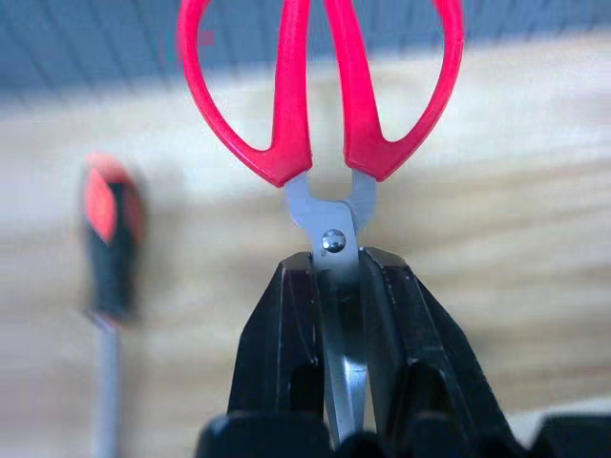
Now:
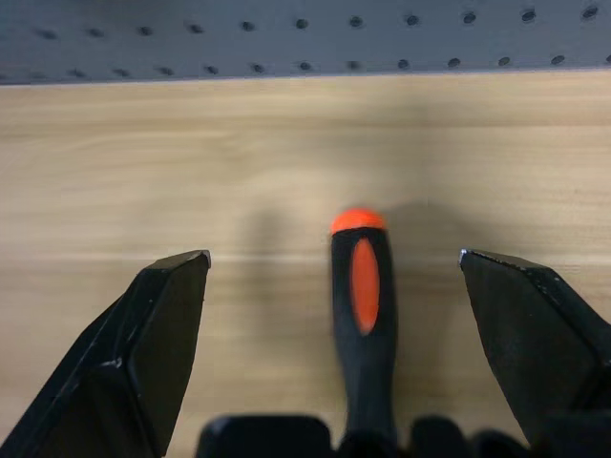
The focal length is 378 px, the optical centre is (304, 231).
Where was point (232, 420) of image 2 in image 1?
on the gripper
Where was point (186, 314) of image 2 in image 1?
on the gripper
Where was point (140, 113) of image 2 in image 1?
out of view
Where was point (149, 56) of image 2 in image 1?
out of view
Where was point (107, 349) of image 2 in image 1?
on the gripper
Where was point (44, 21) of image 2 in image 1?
out of view
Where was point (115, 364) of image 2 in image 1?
on the gripper
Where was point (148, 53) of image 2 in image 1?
out of view
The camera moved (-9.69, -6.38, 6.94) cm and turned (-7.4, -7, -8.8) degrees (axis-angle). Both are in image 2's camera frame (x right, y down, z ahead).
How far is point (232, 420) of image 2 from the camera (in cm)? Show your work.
Match in image 1: it moves with the camera, so can't triangulate
Estimated depth ≈ 5.3 cm
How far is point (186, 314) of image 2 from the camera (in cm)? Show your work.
Match in image 1: it moves with the camera, so can't triangulate
Estimated depth ≈ 8.3 cm
